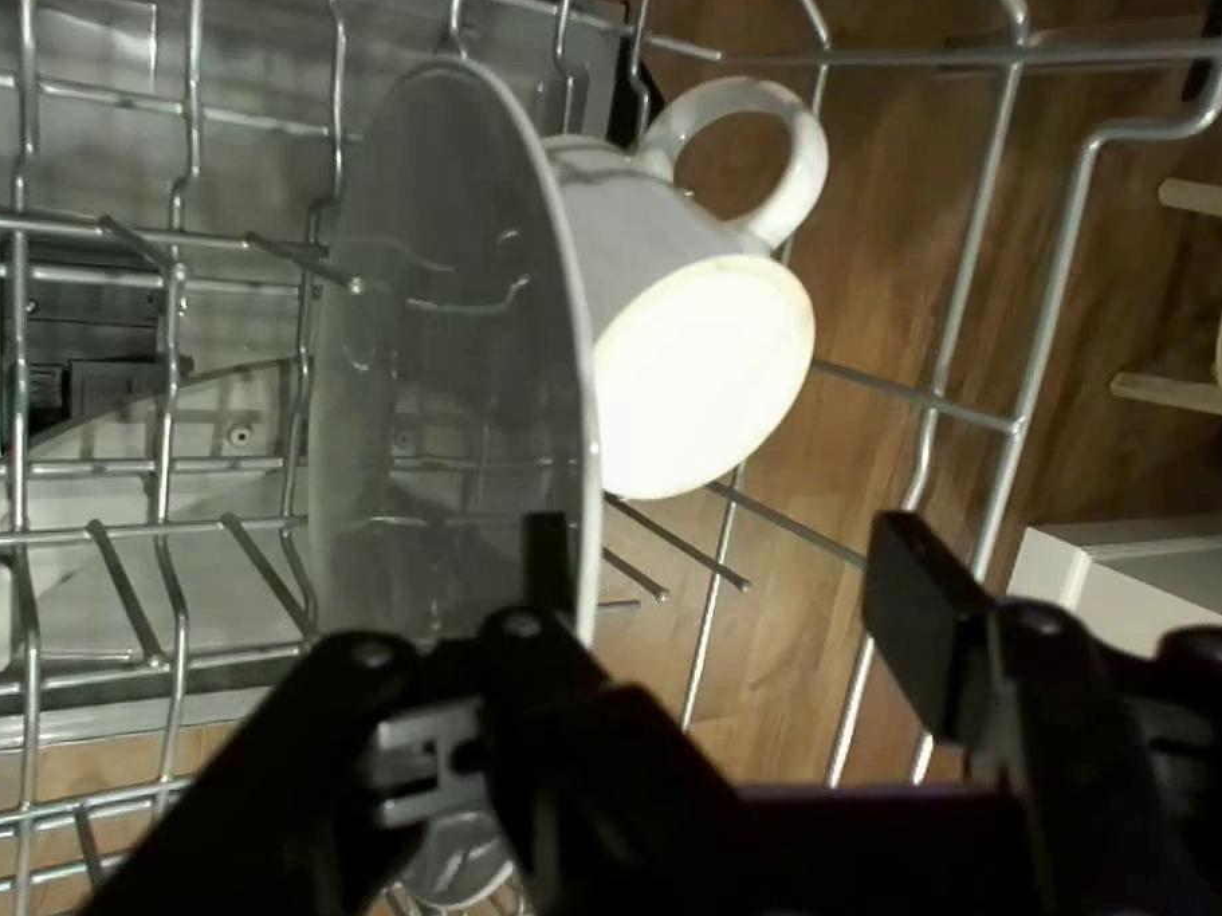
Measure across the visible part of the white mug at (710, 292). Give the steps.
True size ≈ 12.3 cm
Edge pixels: (677, 100), (740, 461)
Size in pixels = √((740 − 677)² + (461 − 100)²) = 366 px
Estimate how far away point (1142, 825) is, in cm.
8.3
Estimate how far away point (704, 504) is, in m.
1.260
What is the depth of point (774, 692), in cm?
145.6
